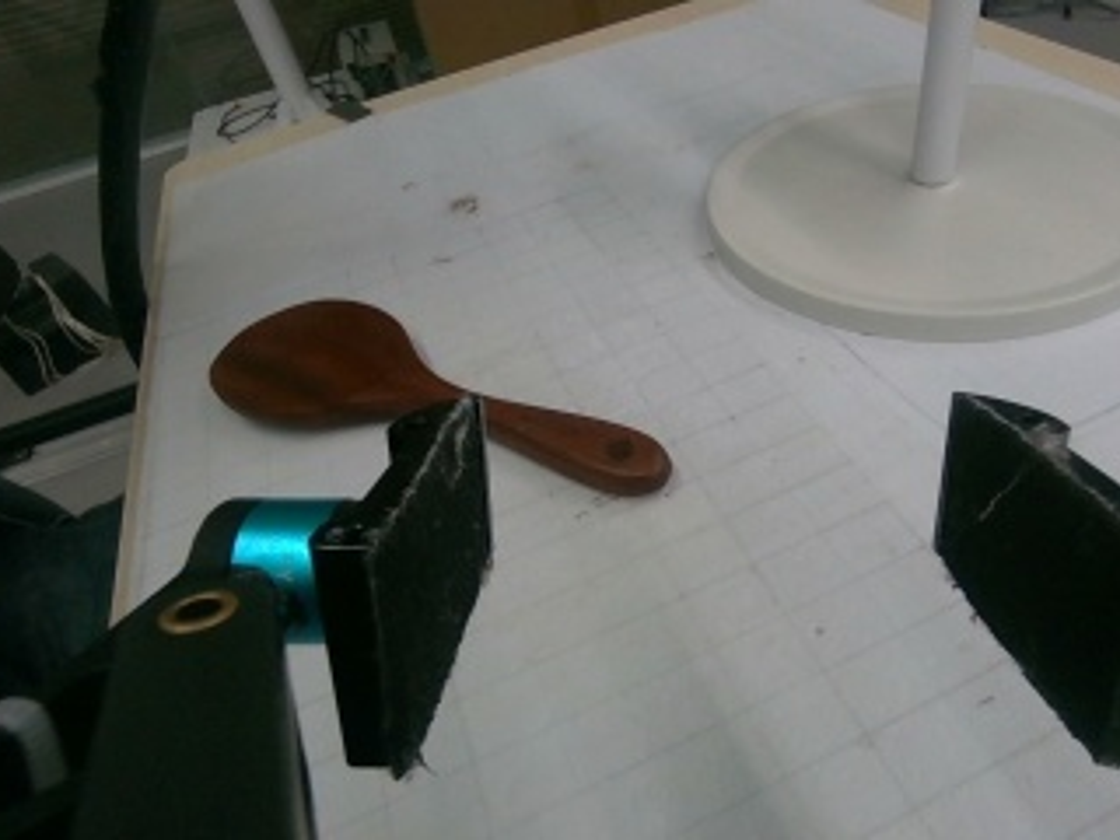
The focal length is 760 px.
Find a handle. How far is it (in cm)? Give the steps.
Position in the image: (593, 449)
Edge pixels: (567, 475), (581, 417)
Apparent span = √((581 - 567)² + (475 - 417)²) = 60 px
Actual span ≈ 2.1 cm
Distance = focal length × actual span / apparent span = 760 × 2.1 / 60 = 26.6 cm
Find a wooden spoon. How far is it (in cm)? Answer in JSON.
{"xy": [320, 369], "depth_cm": 32.4}
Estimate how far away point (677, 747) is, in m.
0.20
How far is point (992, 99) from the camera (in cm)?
39.5
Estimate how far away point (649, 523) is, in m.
0.25
